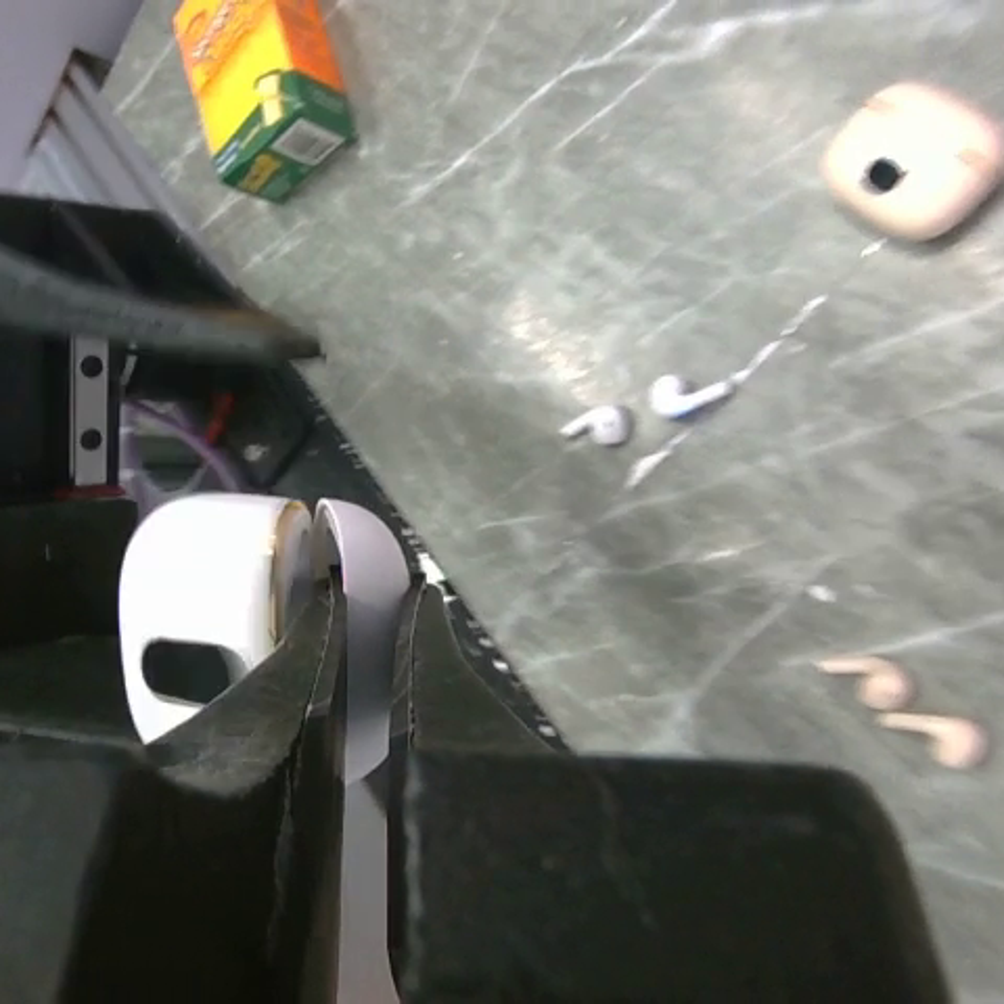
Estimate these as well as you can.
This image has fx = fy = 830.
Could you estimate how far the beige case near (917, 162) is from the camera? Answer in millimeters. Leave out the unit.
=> 279
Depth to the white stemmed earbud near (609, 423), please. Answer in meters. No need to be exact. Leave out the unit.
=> 0.36
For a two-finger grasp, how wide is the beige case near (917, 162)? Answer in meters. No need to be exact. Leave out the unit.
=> 0.05
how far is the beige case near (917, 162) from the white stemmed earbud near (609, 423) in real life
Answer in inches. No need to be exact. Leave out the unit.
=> 6
